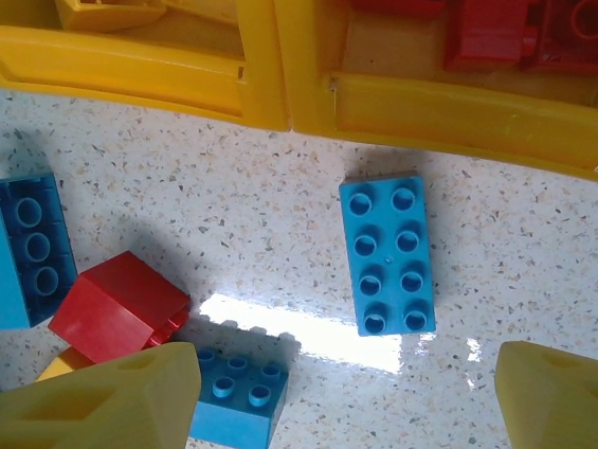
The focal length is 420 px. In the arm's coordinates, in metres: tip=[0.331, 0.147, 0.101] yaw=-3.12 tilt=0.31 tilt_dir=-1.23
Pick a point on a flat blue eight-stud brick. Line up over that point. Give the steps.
Flat blue eight-stud brick: pixel (386, 255)
Going straight down, the gripper lands at: (363, 267)
Error right in the picture ~ 0.009 m
Error up in the picture ~ 0.005 m
Picture right, in the arm's axes = (cos(yaw), sin(yaw)) = (cos(-3.12), sin(-3.12)) = (-1.000, -0.022)
Picture up, in the arm's axes = (-sin(yaw), cos(yaw)) = (0.022, -1.000)
Move = error right * picture right + error up * picture up = 0.009 * (-1.000, -0.022) + 0.005 * (0.022, -1.000) = (-0.009, -0.005) m
New position = tip + move = (0.331, 0.147) + (-0.009, -0.005) = (0.322, 0.142) m
Length of the move = sqrt((-0.009)**2 + (-0.005)**2) = 0.010 m
Lined up already (within 0.02 m)? 0.010 < 0.02, so yes
